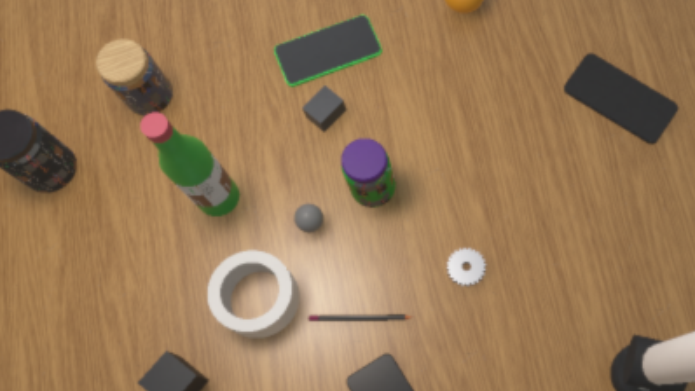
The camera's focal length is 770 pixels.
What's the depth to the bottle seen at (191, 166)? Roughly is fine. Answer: roughly 992 mm
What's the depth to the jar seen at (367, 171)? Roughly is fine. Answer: roughly 1011 mm
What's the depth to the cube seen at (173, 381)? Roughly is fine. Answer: roughly 1007 mm
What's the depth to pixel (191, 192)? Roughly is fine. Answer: roughly 1046 mm
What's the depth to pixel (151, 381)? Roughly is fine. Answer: roughly 1012 mm
